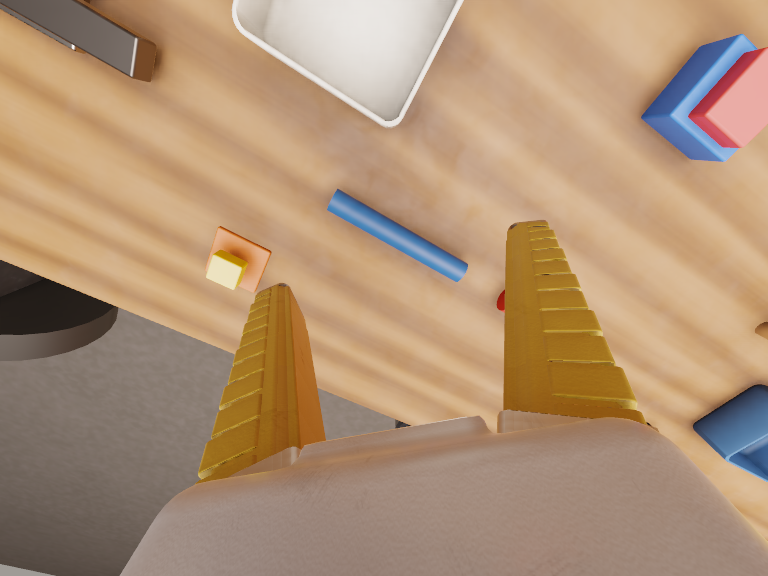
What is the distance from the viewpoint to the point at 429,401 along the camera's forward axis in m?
0.36

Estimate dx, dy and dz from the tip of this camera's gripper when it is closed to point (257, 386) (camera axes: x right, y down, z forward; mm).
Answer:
(-46, 37, -79)

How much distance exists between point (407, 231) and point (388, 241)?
1.8 cm

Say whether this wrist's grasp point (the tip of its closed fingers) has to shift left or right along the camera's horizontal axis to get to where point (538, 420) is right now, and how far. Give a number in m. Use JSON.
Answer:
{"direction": "right", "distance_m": 0.021}

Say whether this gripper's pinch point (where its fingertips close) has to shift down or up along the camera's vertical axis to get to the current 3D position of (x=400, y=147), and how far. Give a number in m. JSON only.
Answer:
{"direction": "up", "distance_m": 0.105}

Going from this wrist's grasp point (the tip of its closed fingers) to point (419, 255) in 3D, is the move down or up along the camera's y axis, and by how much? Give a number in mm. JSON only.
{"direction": "up", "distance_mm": 21}

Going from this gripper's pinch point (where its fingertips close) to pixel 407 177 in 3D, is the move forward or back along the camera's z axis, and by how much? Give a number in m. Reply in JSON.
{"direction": "forward", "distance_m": 0.074}

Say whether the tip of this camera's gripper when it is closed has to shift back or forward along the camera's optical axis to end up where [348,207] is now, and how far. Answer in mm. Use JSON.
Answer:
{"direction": "forward", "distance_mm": 67}

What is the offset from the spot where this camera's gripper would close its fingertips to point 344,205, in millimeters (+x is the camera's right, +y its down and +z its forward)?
(-40, -59, 66)

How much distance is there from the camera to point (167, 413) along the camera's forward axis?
1634mm

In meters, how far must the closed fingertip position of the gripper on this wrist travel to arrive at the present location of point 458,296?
0.14

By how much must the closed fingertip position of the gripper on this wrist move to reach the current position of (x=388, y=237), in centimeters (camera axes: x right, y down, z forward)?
(-0.4, -3.6, 7.7)

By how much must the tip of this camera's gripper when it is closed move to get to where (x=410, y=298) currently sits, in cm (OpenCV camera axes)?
(1.9, 1.7, 12.7)

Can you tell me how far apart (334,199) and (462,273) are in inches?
4.94

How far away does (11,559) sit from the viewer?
8.170ft

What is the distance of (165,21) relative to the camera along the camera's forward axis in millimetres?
199

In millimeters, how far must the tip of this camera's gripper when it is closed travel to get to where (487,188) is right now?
135

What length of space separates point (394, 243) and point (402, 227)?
0.01 m

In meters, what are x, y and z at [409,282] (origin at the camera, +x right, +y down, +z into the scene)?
(0.025, -0.005, 0.287)

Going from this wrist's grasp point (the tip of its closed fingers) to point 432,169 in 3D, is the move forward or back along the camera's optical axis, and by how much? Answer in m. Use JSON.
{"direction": "forward", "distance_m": 0.071}
